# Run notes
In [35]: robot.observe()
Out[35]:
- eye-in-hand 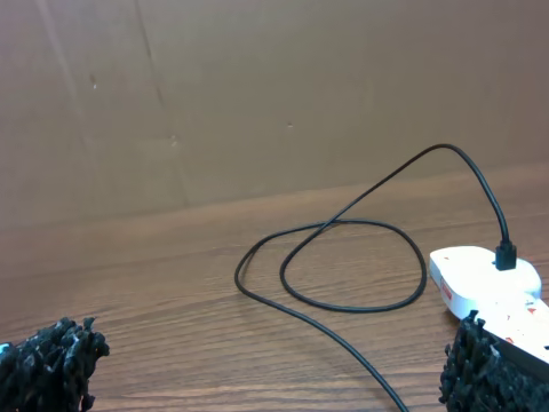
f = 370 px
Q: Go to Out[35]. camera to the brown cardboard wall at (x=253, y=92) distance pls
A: 57.7 cm
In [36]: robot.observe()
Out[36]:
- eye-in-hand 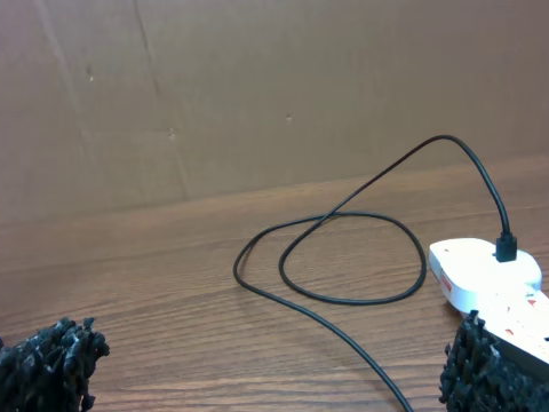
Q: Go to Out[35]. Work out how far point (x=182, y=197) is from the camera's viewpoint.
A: 64.9 cm
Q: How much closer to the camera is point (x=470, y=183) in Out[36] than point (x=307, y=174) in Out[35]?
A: 8.9 cm
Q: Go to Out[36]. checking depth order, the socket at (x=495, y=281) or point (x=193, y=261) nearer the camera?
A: the socket at (x=495, y=281)
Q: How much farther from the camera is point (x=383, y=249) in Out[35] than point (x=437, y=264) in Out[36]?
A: 10.5 cm
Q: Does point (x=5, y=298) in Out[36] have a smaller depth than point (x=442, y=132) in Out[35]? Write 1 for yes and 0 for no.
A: 1
